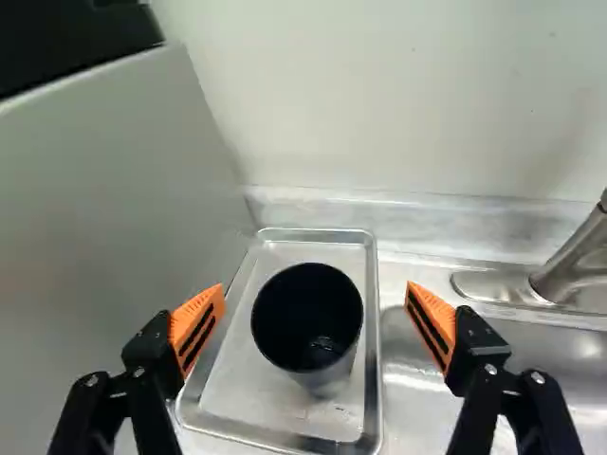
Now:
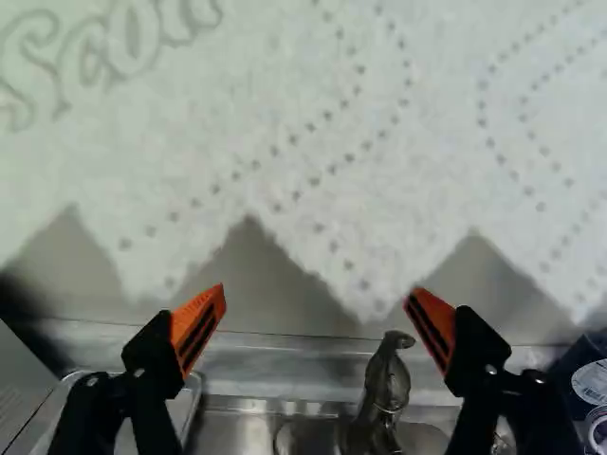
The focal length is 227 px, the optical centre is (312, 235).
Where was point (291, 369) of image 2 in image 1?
[462, 228]
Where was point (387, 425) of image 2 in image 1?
out of view
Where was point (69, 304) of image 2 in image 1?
[261, 167]
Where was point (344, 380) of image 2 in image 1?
[516, 243]
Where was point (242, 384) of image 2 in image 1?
[405, 244]
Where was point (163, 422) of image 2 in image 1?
on the gripper
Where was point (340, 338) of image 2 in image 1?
[524, 198]
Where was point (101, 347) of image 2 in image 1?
[288, 205]
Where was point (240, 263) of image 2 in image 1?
[450, 97]
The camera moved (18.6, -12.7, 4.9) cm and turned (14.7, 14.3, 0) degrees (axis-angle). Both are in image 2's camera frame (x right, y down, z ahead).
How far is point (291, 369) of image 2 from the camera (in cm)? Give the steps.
In image 1: (462, 228)
Lens distortion: small
Corrected for the turn = (462, 228) rotated by (-14.7, -14.3, 0) degrees = (393, 285)
Shift in x = 393 − 291 = 102 px
Pixels from centre = 393 − 312 = 81 px
Depth = (focal length × move right − pixels from centre × move ahead) ÷ shift = (227 × 18.6 − 81 × 4.9) ÷ 102 = (4222.2 − 396.9) ÷ 102 = 3825.3 ÷ 102 = 37.5 cm
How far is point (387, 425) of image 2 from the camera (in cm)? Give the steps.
In image 1: out of view, so can't triangulate
Estimated depth ≈ 24.0 cm
